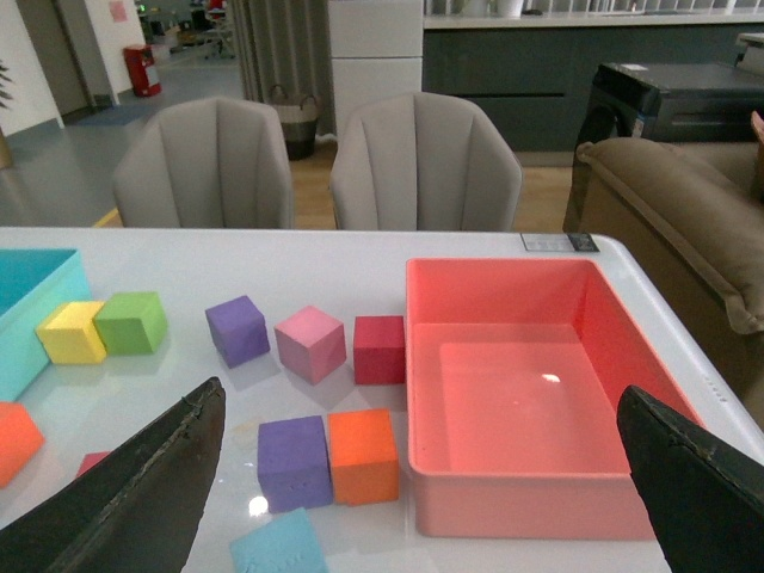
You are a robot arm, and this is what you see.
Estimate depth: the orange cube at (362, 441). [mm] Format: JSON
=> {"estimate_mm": 430}
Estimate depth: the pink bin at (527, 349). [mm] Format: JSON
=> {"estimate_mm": 622}
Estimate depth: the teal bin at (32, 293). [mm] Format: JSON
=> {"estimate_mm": 579}
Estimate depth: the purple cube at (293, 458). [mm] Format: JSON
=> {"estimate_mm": 418}
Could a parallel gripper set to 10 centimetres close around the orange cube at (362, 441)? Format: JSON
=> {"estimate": true}
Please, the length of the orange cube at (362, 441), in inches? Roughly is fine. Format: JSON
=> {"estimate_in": 3}
